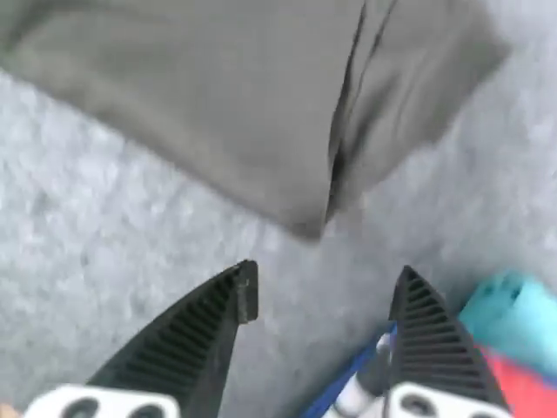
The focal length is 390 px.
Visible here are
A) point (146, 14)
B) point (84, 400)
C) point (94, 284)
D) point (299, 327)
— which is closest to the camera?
point (84, 400)

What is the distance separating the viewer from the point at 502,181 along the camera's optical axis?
193mm

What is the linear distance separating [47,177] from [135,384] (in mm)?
118

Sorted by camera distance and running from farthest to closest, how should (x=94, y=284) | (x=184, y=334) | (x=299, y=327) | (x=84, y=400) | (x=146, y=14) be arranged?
1. (x=299, y=327)
2. (x=94, y=284)
3. (x=146, y=14)
4. (x=184, y=334)
5. (x=84, y=400)

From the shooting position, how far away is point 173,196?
0.17m

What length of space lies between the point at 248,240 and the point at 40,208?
88 millimetres

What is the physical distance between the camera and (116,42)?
0.15 m

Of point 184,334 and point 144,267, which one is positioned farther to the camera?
point 144,267

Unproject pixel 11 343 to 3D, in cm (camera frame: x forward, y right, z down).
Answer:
(18.1, -12.7, 6.2)

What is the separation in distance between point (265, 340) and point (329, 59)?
137 mm

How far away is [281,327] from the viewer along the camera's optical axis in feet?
0.66

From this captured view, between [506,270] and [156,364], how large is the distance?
0.631 ft

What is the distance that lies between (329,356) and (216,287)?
0.392 ft

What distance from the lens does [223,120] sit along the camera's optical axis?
0.17 meters

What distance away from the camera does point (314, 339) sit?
20.5cm

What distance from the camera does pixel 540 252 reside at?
8.26 inches

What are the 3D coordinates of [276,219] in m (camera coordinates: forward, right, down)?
(0.182, -0.005, 0.004)

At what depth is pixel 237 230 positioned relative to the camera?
0.594ft

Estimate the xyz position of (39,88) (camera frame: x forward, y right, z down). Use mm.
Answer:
(151, -95, -47)

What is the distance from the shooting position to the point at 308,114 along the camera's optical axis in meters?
0.17

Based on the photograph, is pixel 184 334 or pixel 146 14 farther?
pixel 146 14

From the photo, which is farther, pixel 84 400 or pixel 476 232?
pixel 476 232

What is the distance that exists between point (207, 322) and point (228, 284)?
0.064ft
